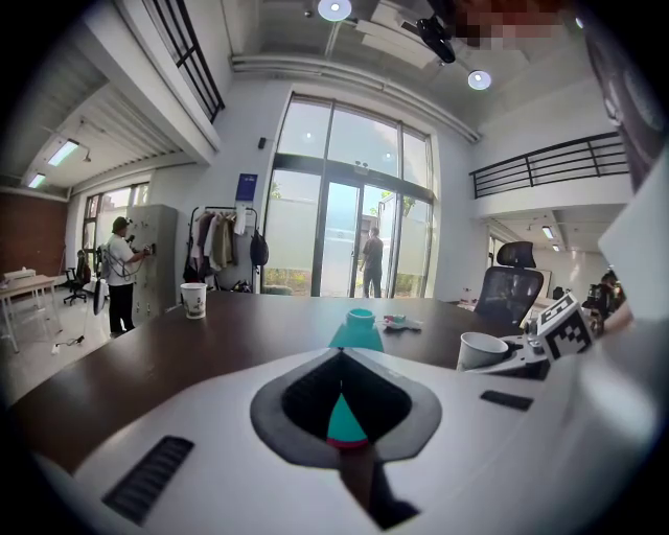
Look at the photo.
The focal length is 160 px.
What is the direct line distance between point column 428, row 281 and point column 344, row 227? Report lengths in cm. It's about 212 centimetres.
distance camera point column 237, row 245
Report lengths in cm. Its depth is about 209 centimetres.
Please compare point column 428, row 281 and point column 204, row 170 and say which is nearer to the camera. Point column 204, row 170 is closer.
What's the depth of point column 346, row 247 in this frame? Report lengths in cm. It's roughly 282 centimetres from the lens.
